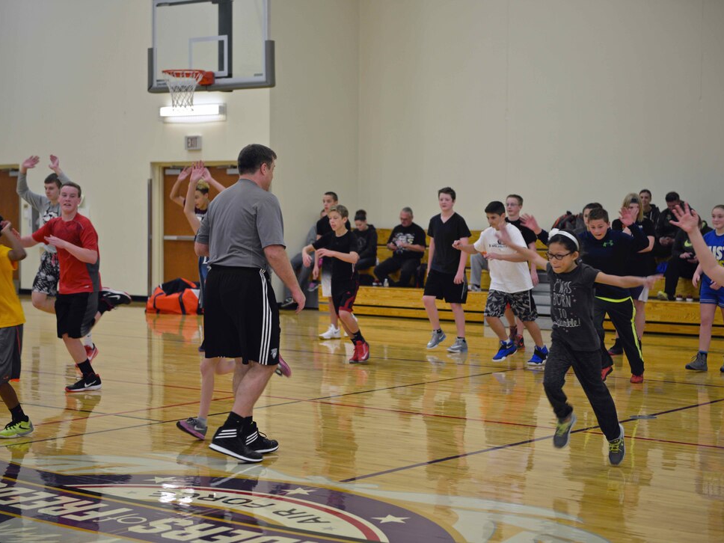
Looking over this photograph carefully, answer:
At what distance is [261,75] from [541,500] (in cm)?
1204

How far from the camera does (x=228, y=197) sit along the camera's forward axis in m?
5.96

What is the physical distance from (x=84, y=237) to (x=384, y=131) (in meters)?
11.2

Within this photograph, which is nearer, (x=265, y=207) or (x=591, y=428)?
(x=265, y=207)

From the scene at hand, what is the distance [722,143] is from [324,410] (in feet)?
34.3

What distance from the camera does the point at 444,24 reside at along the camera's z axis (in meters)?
17.6

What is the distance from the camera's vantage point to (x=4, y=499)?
485cm

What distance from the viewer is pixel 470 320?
15.4 meters

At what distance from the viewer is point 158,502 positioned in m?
4.83

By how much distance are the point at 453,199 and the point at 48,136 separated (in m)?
11.2

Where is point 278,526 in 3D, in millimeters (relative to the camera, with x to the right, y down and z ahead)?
(-399, 1221, 4397)

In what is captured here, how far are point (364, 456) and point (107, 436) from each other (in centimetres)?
189

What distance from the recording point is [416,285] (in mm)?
16401

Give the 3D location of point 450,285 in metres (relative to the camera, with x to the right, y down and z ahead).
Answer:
(1.10, 0.17, 11.37)

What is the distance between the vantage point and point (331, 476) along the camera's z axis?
5.44m

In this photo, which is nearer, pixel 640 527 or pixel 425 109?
pixel 640 527

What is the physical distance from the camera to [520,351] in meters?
11.6

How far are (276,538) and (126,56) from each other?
1568 cm

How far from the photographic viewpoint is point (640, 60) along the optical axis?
51.9 feet

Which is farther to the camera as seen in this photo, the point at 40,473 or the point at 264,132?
the point at 264,132

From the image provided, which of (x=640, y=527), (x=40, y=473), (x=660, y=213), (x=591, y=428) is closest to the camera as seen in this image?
(x=640, y=527)

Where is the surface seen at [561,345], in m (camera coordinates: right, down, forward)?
(1.32, 0.49, 6.08)

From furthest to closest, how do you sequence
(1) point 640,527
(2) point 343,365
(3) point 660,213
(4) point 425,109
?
1. (4) point 425,109
2. (3) point 660,213
3. (2) point 343,365
4. (1) point 640,527
